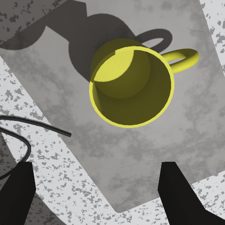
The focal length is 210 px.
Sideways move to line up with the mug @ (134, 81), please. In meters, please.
Right by 0.048m
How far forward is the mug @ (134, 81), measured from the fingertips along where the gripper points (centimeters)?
17.1cm
